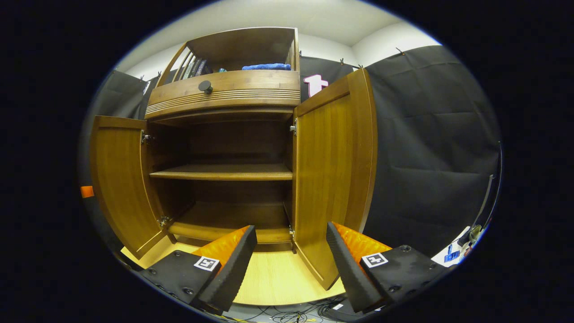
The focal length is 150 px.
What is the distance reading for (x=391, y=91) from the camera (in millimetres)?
754

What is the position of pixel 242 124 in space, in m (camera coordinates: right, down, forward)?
(-0.249, -0.251, 0.727)

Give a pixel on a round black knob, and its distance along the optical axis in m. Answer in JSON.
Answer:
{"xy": [205, 86], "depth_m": 0.303}

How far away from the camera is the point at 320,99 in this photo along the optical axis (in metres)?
0.256

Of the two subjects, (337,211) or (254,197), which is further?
(254,197)

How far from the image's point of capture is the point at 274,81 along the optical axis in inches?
15.17

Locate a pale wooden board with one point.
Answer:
[273,278]

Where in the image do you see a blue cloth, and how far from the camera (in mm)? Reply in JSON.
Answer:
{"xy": [267, 67], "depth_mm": 400}

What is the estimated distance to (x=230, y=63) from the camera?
61.7 cm

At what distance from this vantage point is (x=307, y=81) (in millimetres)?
955

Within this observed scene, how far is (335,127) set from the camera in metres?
0.226

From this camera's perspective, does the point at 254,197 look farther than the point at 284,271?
Yes

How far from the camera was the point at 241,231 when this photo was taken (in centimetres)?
12.5

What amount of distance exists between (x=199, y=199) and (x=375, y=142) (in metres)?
0.937

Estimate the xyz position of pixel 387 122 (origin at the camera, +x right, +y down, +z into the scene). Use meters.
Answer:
(0.757, -0.369, 0.855)

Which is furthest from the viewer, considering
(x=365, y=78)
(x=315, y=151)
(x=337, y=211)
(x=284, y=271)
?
(x=284, y=271)

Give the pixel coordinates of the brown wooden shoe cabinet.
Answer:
(224, 171)

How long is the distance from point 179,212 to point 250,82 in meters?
0.753

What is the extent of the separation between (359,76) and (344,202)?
218 millimetres

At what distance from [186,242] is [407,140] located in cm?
148.1

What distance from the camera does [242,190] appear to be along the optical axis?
0.798 metres
